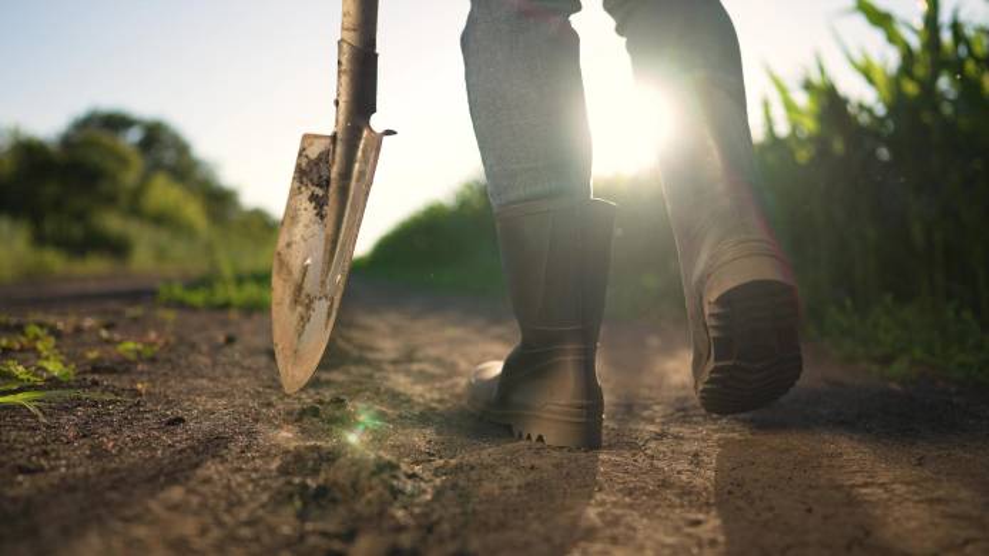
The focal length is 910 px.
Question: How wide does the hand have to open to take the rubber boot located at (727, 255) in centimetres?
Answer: 10.3 cm

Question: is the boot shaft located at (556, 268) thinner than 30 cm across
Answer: Yes

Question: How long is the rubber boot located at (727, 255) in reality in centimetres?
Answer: 35.2 cm

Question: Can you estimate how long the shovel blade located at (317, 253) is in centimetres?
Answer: 30.5 cm

